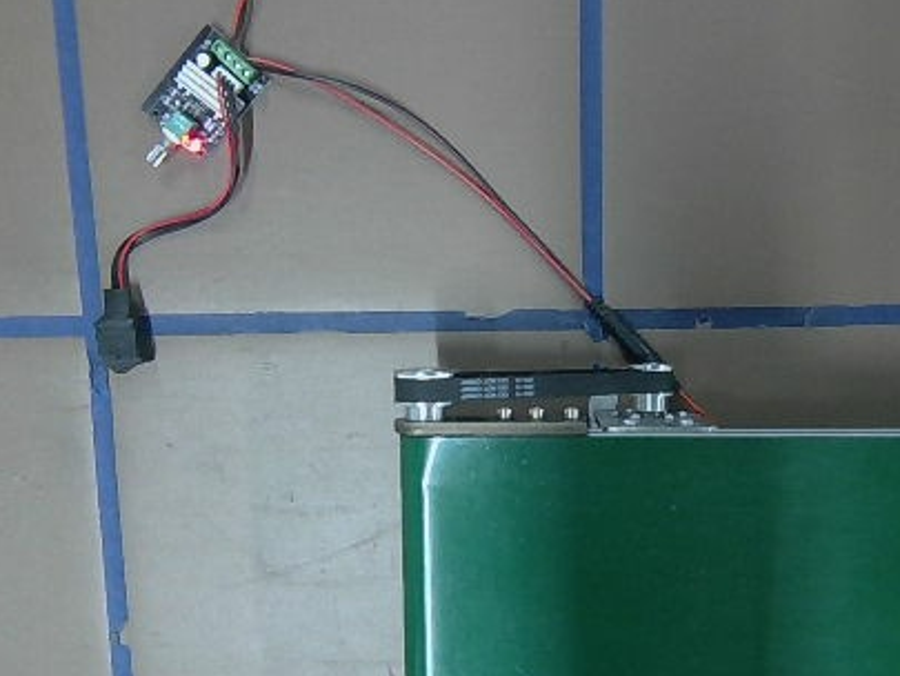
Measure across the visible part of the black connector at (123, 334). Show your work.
Real span ≈ 3.7 cm
Edge pixels: (116, 290), (130, 369)
Apparent span = √((130 − 116)² + (369 − 290)²) = 80 px
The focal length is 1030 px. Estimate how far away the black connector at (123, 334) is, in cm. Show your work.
Depth = focal length × real span / apparent span = 1030 × 3.7 / 80 = 47.6 cm
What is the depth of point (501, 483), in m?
0.43
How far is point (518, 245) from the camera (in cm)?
49.0
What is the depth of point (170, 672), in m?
0.52
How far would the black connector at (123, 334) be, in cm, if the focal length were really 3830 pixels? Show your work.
Depth = focal length × real span / apparent span = 3830 × 3.7 / 80 = 177.1 cm
